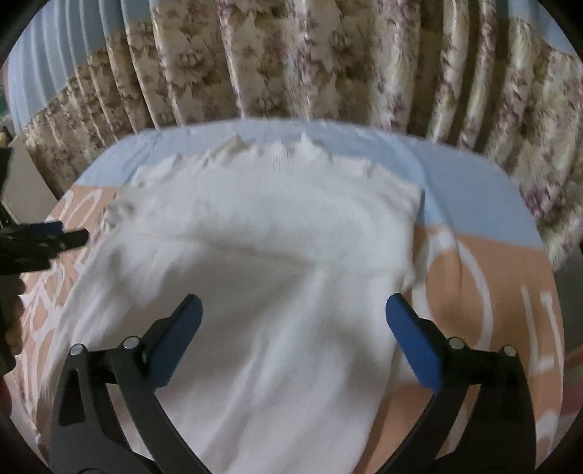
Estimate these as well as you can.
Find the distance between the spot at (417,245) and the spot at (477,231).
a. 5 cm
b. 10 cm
b

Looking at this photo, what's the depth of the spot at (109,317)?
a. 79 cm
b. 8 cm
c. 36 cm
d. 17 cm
d

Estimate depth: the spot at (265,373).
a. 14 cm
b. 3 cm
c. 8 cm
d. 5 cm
a

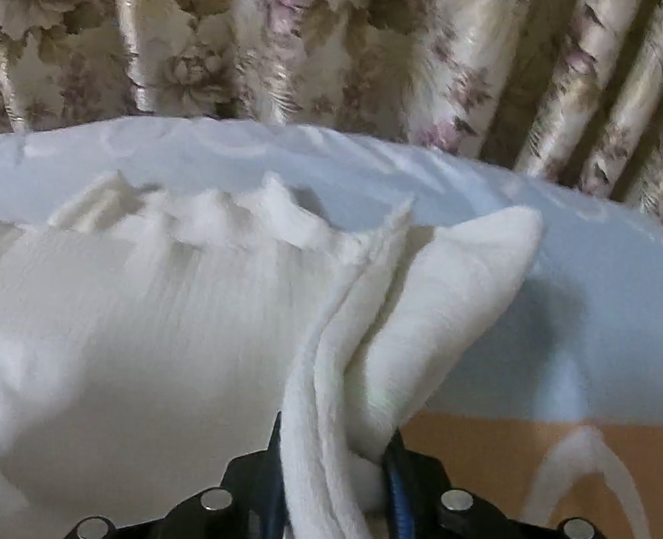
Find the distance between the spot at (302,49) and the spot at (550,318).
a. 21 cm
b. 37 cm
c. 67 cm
b

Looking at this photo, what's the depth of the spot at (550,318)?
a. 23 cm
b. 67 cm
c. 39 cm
a

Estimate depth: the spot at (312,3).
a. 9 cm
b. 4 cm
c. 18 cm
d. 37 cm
d

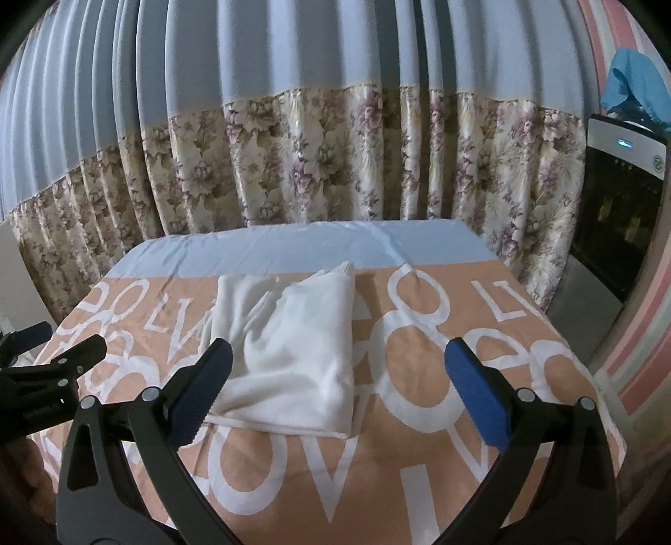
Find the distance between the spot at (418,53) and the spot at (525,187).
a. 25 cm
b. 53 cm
b

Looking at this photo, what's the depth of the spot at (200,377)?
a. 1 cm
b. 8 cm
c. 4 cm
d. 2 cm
b

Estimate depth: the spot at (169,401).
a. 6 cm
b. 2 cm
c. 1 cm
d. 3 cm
a

